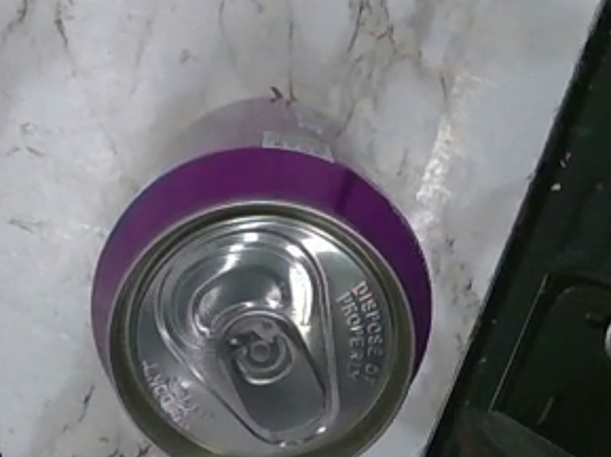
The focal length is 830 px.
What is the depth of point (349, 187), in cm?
14.3
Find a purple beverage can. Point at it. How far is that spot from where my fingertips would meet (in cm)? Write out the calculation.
Where the fingertips would meet: pixel (225, 431), depth ≈ 14.9 cm
Purple beverage can: pixel (265, 286), depth ≈ 14.1 cm
Ahead = object depth - fingertip depth = 14.1 - 14.9 = -0.8 cm
Right of the fingertips ≈ 0.7 cm
Down from the fingertips ≈ -2.6 cm
Straight-line distance = sqrt(ahead^2 + right^2 + down^2) = sqrt((-0.8)^2 + 0.7^2 + (-2.6)^2) = 2.8 cm
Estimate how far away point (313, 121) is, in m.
0.242
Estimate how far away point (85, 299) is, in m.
0.263
